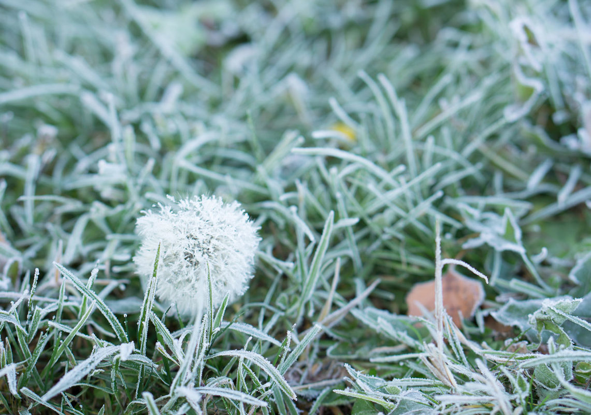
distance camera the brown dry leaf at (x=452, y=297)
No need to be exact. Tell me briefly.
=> That's 9 inches.
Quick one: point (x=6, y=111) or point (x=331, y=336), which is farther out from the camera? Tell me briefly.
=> That's point (x=6, y=111).
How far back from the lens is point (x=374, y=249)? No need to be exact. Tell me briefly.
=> The depth is 9 inches.
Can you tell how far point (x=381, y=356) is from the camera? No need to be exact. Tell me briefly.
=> I'd say 8 inches.
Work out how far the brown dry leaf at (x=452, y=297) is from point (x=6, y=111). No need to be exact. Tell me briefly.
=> 9 inches
